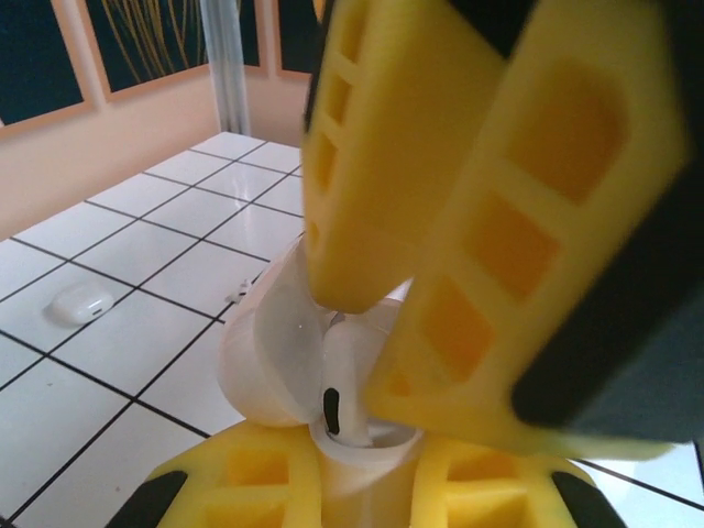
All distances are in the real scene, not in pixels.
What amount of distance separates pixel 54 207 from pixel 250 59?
1.324 feet

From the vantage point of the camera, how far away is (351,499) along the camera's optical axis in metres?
0.070

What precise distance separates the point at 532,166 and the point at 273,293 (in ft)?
0.171

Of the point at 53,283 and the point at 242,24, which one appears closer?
the point at 53,283

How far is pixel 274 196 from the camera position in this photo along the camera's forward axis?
601 millimetres

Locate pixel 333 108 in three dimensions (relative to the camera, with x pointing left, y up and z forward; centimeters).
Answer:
(0.3, 2.8, 7.7)

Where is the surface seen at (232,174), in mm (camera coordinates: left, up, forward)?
(176, 138, 653)

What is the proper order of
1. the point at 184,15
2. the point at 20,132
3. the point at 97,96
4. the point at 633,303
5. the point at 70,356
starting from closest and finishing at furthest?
the point at 633,303
the point at 70,356
the point at 20,132
the point at 97,96
the point at 184,15

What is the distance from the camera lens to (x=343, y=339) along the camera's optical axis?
8.0 cm

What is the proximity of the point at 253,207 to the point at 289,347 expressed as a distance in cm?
52.5

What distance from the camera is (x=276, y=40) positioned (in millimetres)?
716

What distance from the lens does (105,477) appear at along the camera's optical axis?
287 mm

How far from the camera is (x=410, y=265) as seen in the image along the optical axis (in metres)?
0.086

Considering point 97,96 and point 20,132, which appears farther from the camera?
point 97,96

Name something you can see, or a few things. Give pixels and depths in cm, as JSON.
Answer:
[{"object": "white charging case", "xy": [270, 363], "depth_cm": 6.6}]

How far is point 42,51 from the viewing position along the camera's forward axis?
0.496 metres

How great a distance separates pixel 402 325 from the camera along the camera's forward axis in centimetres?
5.9

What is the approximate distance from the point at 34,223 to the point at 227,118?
386mm
